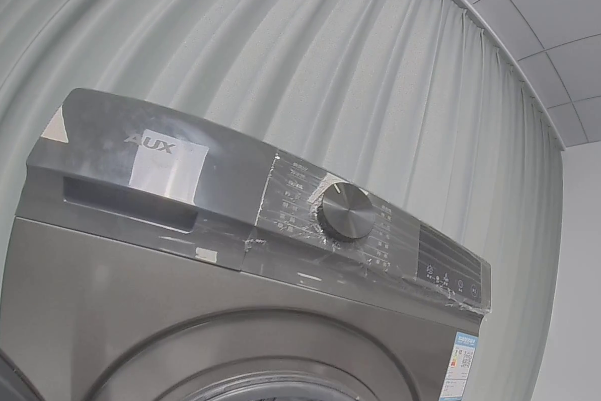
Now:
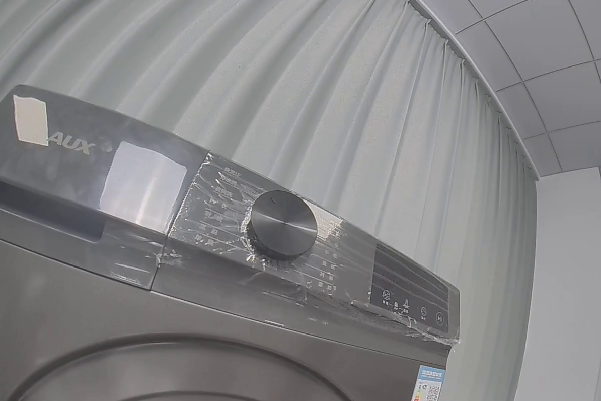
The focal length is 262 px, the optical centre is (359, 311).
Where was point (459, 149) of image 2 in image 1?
[483, 122]
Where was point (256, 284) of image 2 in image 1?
[327, 263]
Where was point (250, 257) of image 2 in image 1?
[322, 240]
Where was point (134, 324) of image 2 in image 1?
[227, 300]
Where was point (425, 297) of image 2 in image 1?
[461, 271]
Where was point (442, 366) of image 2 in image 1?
[475, 333]
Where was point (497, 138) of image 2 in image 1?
[521, 108]
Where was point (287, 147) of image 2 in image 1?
[315, 129]
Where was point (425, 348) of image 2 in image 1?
[461, 316]
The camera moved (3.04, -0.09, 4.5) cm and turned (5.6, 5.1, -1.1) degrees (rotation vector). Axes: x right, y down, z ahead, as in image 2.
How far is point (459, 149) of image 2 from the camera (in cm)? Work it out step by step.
In image 1: (483, 122)
Lens distortion: too large to triangulate
Estimated depth: about 135.5 cm
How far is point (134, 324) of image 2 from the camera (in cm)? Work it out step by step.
In image 1: (227, 300)
Lens distortion: too large to triangulate
Estimated depth: about 15.1 cm
